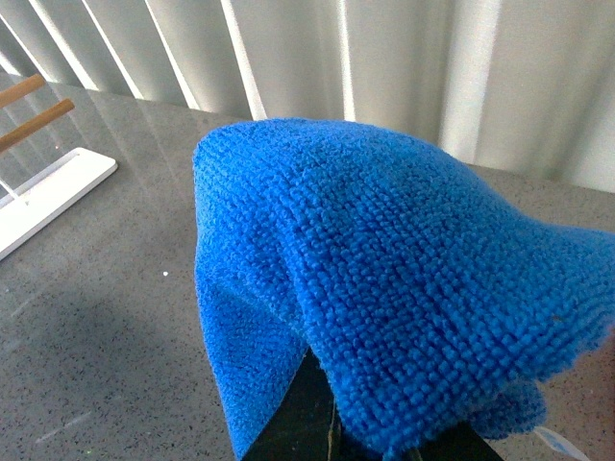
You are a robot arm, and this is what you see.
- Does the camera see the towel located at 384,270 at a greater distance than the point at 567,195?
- Nope
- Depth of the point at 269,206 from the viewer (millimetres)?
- Roughly 77 millimetres.
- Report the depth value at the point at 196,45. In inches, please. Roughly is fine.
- Around 23 inches.
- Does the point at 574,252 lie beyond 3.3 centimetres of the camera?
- Yep
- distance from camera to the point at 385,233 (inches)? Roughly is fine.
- About 3 inches from the camera.
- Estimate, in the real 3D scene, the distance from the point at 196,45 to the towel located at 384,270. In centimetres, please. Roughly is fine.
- 64 centimetres or so.
